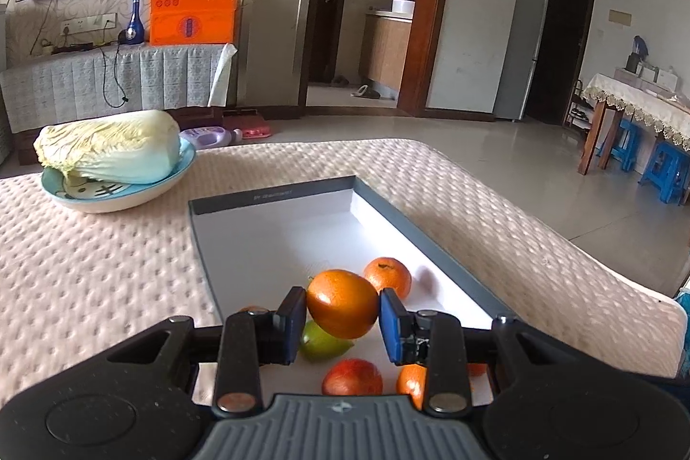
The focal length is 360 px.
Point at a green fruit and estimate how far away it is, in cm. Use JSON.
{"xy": [323, 343], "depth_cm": 20.6}
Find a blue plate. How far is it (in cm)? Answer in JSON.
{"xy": [105, 202], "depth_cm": 29.8}
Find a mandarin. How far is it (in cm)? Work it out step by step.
Location: (387, 277)
Edge pixels: (363, 269), (411, 282)
Size in the image = sqrt((411 - 363)**2 + (282 - 269)**2) = 50 px
Actual size ~ 3.8 cm
Distance = focal length * actual size / size in the image = 360 * 3.8 / 50 = 27.4 cm
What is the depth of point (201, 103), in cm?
156.5
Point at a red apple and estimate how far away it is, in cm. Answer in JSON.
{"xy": [352, 378], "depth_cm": 17.6}
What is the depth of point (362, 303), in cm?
13.7
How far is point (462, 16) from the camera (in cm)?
232.8
